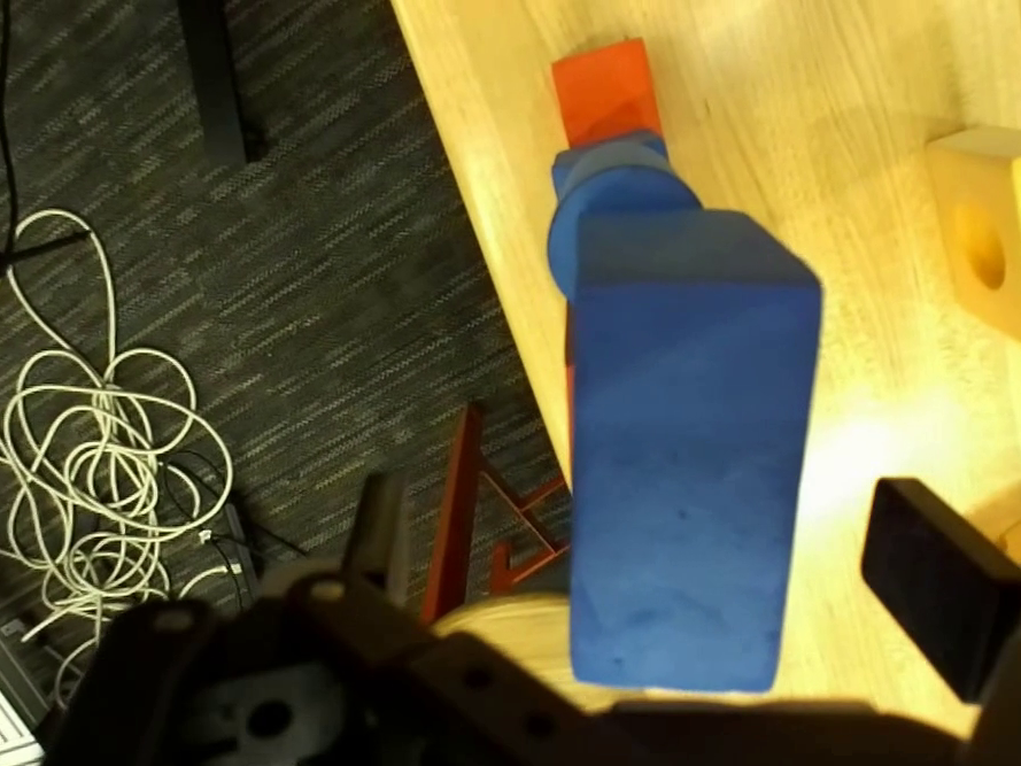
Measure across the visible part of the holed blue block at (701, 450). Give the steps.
Physical span ≈ 3.6 cm
Opposite edges: (574, 448), (802, 452)
Span in pixels = √((802 − 574)² + (452 − 448)²) = 228 px
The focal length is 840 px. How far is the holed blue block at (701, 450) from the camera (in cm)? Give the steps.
Depth = focal length × physical span ÷ span in pixels = 840 × 3.6 ÷ 228 = 13.3 cm
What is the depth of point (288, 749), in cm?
11.4
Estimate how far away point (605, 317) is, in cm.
13.0
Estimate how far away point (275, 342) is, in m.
1.466
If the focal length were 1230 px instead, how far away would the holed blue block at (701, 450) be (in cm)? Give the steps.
Depth = focal length × physical span ÷ span in pixels = 1230 × 3.6 ÷ 228 = 19.4 cm
